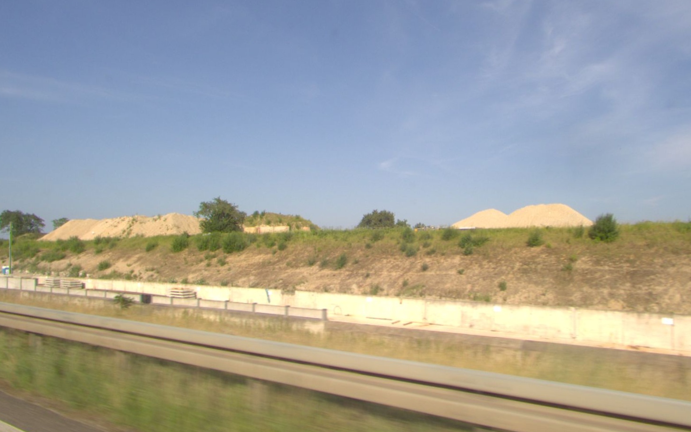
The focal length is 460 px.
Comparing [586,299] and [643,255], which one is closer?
[586,299]

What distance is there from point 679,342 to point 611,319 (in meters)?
3.43

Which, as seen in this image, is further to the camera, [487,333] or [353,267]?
[353,267]

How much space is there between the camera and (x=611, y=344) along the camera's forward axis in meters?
25.5

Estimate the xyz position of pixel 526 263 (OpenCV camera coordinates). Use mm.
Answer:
(16904, 4268, 42031)

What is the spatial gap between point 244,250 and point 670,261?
5091 centimetres

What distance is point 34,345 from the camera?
5.67 m

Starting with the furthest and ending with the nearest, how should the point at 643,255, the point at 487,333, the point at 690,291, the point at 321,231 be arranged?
the point at 321,231 → the point at 643,255 → the point at 690,291 → the point at 487,333

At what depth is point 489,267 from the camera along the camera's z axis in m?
43.3

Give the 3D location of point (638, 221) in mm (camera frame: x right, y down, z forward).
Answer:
(27946, 486, 42423)

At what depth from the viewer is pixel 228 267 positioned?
61.7m

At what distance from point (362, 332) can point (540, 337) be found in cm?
1351

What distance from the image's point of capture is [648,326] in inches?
969

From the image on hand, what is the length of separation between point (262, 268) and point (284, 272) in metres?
4.46

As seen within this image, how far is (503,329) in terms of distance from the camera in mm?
29256

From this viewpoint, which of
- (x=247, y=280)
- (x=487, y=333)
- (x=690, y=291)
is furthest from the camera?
(x=247, y=280)

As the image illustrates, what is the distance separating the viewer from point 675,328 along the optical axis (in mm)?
23852

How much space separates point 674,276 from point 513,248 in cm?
1429

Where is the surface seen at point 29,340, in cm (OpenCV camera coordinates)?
(-424, 162, 644)

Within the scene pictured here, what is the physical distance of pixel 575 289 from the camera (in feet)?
118

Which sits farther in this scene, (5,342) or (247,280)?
(247,280)

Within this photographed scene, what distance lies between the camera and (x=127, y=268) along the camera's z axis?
7508 cm

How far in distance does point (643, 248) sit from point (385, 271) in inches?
945
